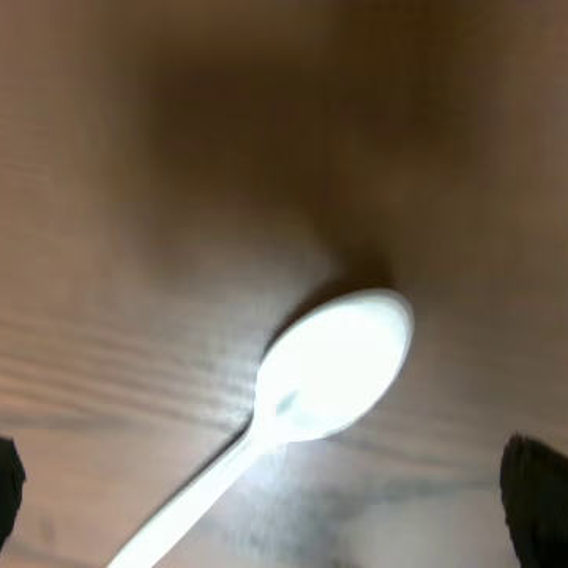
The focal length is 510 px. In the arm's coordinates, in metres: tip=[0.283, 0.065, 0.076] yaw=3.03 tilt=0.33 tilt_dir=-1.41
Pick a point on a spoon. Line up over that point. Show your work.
Spoon: at (333, 360)
Spot straight below the gripper: (274, 351)
Offset right in the picture ≈ 0.020 m
Offset up in the picture ≈ -0.002 m
Picture right, in the arm's axes = (cos(yaw), sin(yaw)) = (cos(3.03), sin(3.03)) = (-0.994, 0.111)
Picture up, in the arm's axes = (-sin(yaw), cos(yaw)) = (-0.111, -0.994)
Move = offset right · picture right + offset up · picture up = 0.020 · (-0.994, 0.111) + (-0.002) · (-0.111, -0.994) = (-0.020, 0.004) m
Target = tip + move = (0.283, 0.065) + (-0.020, 0.004) = (0.263, 0.069) m
Length of the move = √((-0.020)² + 0.004²) = 0.02040 m
Lined up before moving (within 0.02 m)? 0.02040 ≥ 0.02, so no
